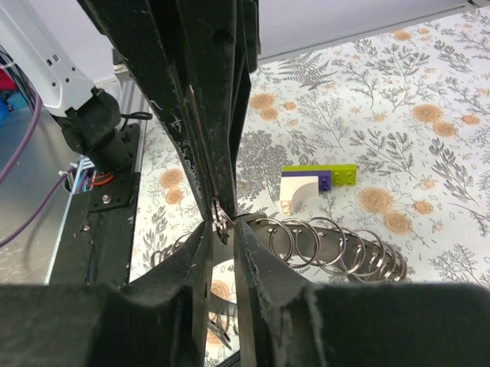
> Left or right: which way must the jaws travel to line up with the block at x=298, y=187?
right
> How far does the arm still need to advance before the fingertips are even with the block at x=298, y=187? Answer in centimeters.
19.2cm
